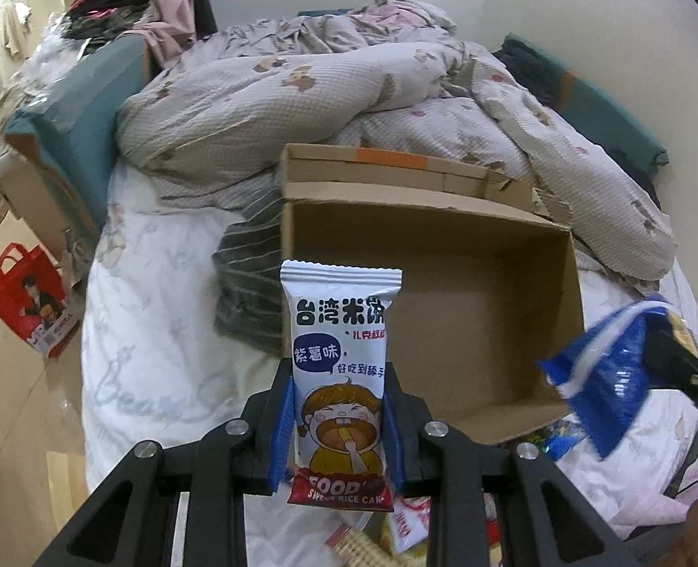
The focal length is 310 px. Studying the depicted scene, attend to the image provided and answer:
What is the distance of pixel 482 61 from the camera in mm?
549

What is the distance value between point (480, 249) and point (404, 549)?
0.977 ft

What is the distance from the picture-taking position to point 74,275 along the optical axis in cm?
55.3

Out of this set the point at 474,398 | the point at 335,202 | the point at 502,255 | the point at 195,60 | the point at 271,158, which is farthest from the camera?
the point at 195,60

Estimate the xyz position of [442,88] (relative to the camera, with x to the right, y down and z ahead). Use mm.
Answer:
(208, -428, 557)

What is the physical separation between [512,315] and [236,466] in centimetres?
35.4

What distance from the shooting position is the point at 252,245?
0.30 metres

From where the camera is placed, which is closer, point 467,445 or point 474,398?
point 467,445

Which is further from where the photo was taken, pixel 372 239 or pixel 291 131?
pixel 291 131

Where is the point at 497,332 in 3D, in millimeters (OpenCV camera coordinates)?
(173, 55, 325)

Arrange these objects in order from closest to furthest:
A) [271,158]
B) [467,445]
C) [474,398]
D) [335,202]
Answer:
1. [467,445]
2. [335,202]
3. [474,398]
4. [271,158]

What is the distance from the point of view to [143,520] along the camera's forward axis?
1.52 inches

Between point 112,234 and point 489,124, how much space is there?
67.7cm

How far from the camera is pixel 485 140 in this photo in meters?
0.47

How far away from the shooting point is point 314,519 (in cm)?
21.5

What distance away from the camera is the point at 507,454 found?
6.6 centimetres

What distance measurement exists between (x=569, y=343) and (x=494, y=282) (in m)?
0.12

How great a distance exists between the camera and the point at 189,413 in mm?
251

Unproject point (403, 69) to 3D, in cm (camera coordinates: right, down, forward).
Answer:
(8.8, -33.3, 39.0)

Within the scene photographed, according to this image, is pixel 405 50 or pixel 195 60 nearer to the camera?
pixel 405 50

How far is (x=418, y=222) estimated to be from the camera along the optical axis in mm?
245

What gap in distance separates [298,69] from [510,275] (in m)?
0.40

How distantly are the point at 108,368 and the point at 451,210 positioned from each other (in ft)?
1.24
